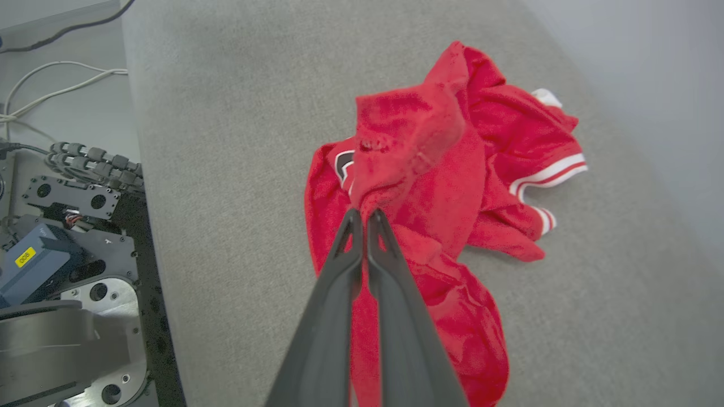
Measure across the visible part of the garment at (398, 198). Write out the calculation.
Real size ≈ 20.1 cm
Edge pixels: (311, 167), (542, 251)
Size in pixels = √((542 − 311)² + (251 − 167)²) = 246 px
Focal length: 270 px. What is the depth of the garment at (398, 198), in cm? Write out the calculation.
Depth = focal length × real size ÷ size in pixels = 270 × 20.1 ÷ 246 = 22.1 cm
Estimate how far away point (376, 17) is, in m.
0.31
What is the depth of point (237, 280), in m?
0.22
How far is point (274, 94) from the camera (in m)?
0.27
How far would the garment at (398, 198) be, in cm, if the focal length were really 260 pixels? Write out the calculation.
Depth = focal length × real size ÷ size in pixels = 260 × 20.1 ÷ 246 = 21.2 cm
